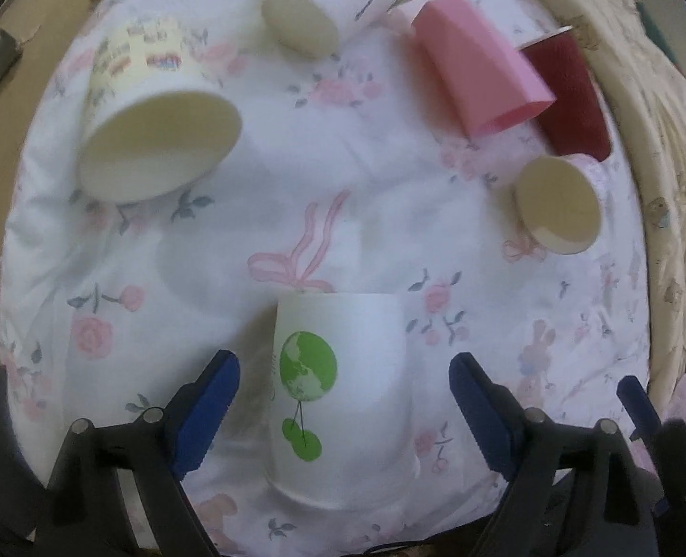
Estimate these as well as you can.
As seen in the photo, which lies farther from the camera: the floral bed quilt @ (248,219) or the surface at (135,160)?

floral bed quilt @ (248,219)

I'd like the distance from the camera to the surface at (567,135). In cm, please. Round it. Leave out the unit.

17

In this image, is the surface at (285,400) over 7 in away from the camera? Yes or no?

No.

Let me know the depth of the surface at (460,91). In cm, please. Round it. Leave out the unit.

14

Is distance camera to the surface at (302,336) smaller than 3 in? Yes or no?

No.

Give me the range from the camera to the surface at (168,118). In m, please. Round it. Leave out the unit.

0.08

